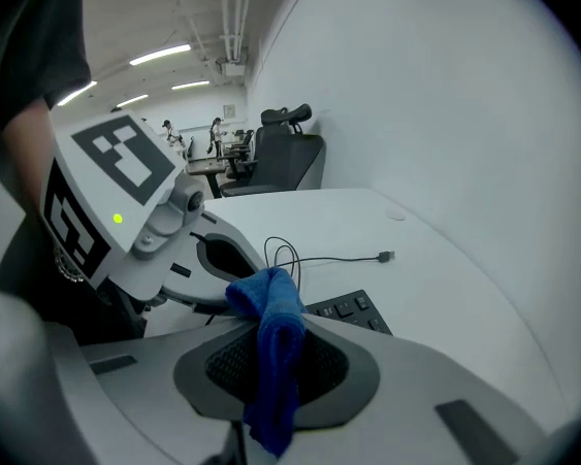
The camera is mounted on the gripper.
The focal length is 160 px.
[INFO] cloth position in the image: <273, 347>
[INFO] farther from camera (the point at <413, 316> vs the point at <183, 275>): The point at <413, 316>
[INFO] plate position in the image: Not found
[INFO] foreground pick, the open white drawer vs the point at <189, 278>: Open white drawer not visible
